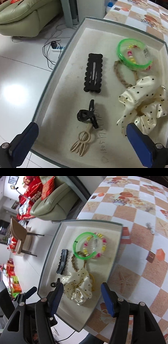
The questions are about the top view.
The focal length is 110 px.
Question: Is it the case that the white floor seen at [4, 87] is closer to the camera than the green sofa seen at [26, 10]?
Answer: no

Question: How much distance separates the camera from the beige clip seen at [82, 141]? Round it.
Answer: 14 centimetres

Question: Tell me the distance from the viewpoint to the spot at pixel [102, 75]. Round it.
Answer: 19 centimetres

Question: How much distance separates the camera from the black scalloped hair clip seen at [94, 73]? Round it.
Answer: 18 centimetres

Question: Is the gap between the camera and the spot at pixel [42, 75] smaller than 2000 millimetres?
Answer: yes

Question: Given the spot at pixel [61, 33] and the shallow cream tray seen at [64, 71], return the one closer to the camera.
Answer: the shallow cream tray seen at [64, 71]

